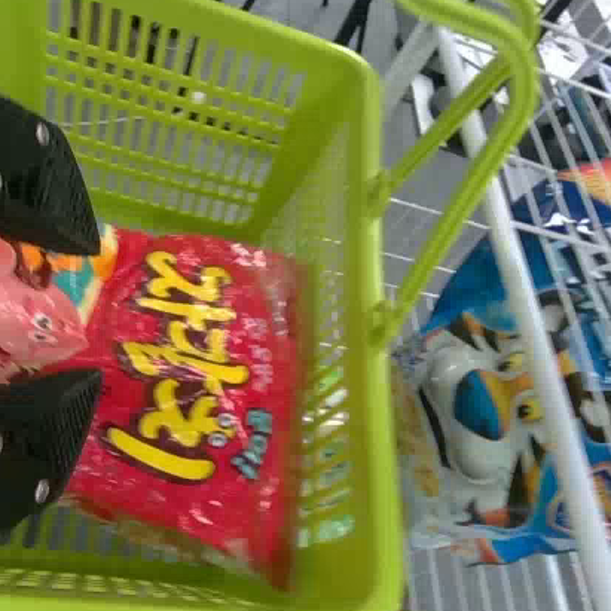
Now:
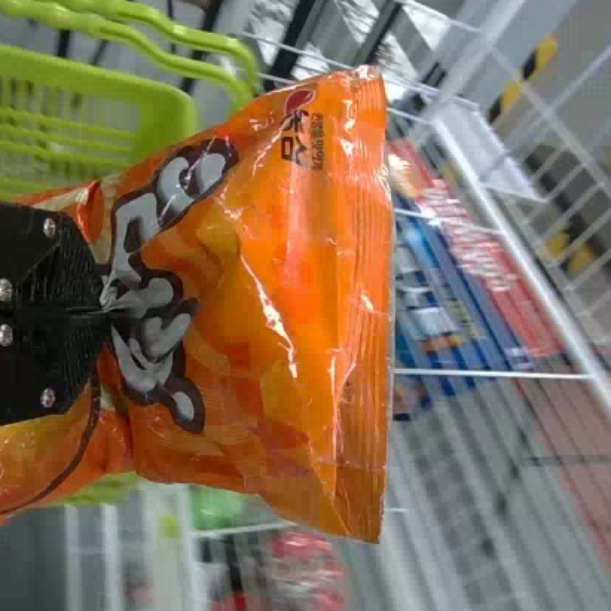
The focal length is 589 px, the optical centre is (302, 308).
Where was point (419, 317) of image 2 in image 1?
out of view
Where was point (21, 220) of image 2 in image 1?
on the gripper
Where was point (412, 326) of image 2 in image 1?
out of view
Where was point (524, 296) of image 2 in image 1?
out of view
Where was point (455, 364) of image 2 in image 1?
out of view
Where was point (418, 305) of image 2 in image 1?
out of view
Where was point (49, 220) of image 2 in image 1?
on the gripper
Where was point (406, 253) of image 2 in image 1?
out of view
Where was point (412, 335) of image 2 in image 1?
out of view
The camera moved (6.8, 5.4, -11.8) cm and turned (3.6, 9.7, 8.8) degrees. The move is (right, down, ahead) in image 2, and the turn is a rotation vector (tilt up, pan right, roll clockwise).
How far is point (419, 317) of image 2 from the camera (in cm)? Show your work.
Match in image 1: out of view, so can't triangulate
Depth: about 50.4 cm
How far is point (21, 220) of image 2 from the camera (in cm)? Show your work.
Match in image 1: it moves with the camera, so can't triangulate
Depth: about 13.4 cm
